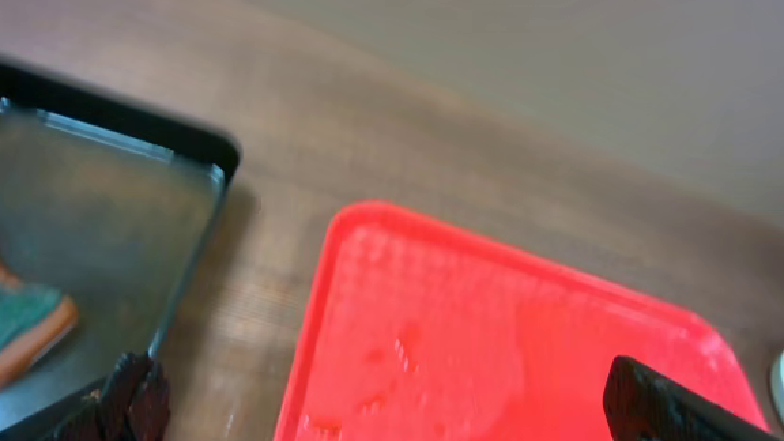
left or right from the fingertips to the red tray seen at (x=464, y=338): right
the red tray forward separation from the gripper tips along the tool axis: 7.5 inches
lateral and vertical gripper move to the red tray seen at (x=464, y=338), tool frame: right by 2.3 inches / down by 5.9 inches
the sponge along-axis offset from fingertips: 3.8 inches
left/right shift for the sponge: left by 6.9 inches
